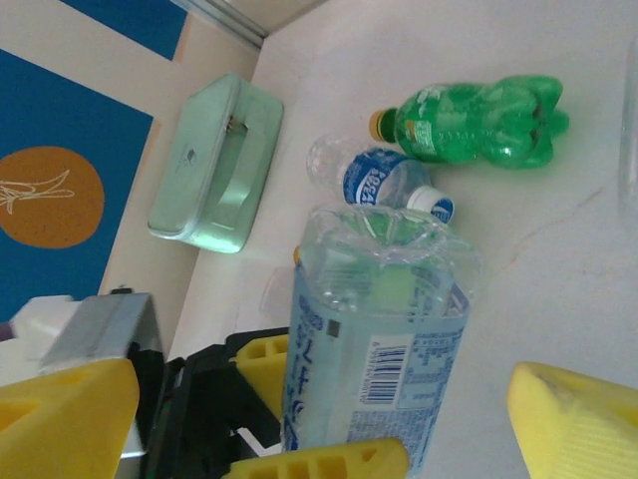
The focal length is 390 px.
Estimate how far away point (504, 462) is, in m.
0.241
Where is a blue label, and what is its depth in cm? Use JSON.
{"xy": [373, 165], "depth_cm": 32.0}
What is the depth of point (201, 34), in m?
0.730
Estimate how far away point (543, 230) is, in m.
0.261
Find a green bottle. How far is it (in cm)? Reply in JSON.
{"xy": [505, 122], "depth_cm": 24.4}
